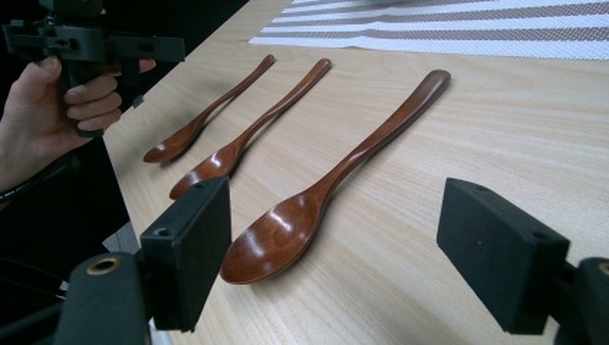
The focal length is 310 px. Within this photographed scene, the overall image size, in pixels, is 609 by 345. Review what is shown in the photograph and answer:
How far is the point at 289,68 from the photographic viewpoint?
335 millimetres

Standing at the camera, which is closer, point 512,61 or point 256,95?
point 512,61

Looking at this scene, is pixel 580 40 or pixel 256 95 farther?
pixel 256 95

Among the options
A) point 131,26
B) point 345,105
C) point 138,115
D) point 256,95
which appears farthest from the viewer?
point 131,26

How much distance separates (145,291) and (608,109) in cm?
19.2

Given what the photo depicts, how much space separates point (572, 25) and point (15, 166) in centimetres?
48.4

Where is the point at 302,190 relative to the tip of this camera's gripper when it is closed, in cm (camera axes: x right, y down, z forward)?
(-1.0, 0.5, 9.3)

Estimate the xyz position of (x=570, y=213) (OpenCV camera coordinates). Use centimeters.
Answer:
(10.4, 1.6, 12.1)

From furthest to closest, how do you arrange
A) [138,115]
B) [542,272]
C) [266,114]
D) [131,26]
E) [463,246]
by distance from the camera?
[131,26]
[138,115]
[266,114]
[463,246]
[542,272]

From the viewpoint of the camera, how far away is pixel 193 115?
38.7 centimetres

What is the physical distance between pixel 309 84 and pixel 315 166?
0.101m

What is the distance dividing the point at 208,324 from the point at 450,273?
5.13 inches

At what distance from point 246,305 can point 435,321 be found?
0.319 ft

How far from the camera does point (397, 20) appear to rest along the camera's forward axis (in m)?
0.282

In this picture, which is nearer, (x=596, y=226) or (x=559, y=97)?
(x=596, y=226)

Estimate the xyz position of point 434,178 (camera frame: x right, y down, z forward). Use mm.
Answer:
(67, 3, 161)

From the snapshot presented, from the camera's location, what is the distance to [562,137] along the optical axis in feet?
0.463

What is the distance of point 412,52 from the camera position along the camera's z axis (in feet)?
0.788

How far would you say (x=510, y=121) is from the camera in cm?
15.9

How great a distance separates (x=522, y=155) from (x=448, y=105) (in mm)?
55

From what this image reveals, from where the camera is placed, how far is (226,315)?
17.3cm

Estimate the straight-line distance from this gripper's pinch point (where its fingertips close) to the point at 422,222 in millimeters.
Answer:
63

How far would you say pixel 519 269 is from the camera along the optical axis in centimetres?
6.5

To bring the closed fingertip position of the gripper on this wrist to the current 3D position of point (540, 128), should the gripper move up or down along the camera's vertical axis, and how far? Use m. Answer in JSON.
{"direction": "up", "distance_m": 0.028}

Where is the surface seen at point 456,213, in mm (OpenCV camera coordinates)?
(44, 12, 90)

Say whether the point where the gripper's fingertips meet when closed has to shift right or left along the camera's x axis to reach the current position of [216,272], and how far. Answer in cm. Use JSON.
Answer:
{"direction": "left", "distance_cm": 3.3}

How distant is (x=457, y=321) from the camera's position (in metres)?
0.118
